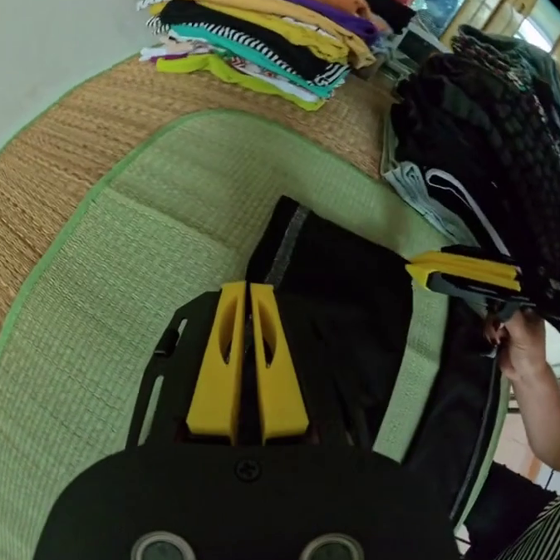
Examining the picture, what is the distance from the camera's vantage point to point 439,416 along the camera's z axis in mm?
231

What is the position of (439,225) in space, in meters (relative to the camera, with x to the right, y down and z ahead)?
(0.262, -0.090, 0.333)

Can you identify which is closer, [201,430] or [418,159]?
[201,430]

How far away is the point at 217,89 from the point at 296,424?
42.7 cm

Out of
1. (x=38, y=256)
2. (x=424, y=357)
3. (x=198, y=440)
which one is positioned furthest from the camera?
(x=424, y=357)

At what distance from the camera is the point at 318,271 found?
0.230 metres

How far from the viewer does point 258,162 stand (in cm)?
25.8

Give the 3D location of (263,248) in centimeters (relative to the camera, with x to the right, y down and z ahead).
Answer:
(-1.5, -3.1, 22.2)

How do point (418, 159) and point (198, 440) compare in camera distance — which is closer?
point (198, 440)

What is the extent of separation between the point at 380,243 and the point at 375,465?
271mm

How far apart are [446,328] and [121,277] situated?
39.0 cm

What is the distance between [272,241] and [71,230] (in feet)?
0.659

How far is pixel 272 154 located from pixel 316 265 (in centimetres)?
15.2

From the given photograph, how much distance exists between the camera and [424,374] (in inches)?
9.66

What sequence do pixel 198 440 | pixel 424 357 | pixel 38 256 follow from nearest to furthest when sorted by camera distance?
pixel 198 440 < pixel 38 256 < pixel 424 357

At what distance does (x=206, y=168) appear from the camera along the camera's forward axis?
0.233 m

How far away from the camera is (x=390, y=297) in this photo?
0.252 meters

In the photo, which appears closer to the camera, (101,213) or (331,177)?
(101,213)

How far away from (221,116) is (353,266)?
0.850 feet

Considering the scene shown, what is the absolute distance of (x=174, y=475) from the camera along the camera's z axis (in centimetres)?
3.9

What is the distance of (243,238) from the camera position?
0.219 meters

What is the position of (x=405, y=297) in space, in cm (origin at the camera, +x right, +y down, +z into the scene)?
(15.0, 1.8, 26.1)

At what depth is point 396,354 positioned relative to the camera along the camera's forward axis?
9.24 inches
